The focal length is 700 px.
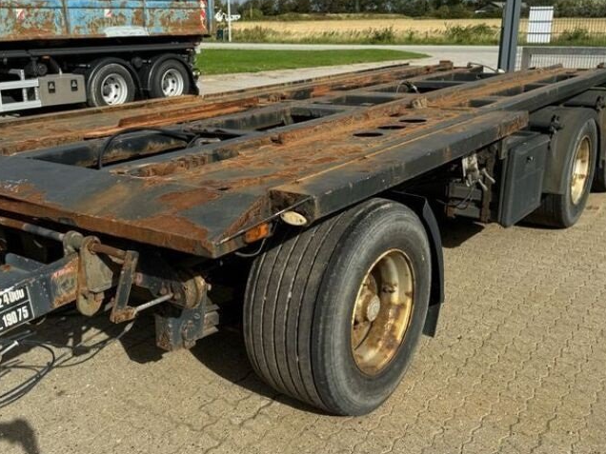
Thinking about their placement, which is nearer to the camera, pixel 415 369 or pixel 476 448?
pixel 476 448

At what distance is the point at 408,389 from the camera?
3.58m

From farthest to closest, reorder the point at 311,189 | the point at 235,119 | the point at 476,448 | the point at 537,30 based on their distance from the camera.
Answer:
the point at 537,30 > the point at 235,119 > the point at 476,448 > the point at 311,189

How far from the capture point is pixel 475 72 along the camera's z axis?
7.96m

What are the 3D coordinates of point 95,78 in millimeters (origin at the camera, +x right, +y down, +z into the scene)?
(-3863, -2770, 12964)

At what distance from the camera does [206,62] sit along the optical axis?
2568 centimetres

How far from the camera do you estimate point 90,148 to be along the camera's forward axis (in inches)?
150

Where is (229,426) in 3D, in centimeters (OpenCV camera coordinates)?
(-34, 93, 324)

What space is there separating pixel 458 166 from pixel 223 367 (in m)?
1.91

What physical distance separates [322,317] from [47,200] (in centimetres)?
120

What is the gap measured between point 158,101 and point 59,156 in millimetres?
2229

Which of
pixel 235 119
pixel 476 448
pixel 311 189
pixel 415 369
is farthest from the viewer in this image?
pixel 235 119

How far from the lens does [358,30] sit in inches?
1931

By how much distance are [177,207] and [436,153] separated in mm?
1374

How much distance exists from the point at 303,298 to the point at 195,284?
444 millimetres

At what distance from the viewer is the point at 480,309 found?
14.9 ft

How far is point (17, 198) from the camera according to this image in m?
2.85

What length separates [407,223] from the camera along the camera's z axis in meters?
3.28

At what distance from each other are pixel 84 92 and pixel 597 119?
9.19 metres

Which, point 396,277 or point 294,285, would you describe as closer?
point 294,285

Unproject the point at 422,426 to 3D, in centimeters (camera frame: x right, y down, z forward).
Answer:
(55, 92, 327)

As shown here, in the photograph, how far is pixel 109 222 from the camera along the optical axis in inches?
98.6
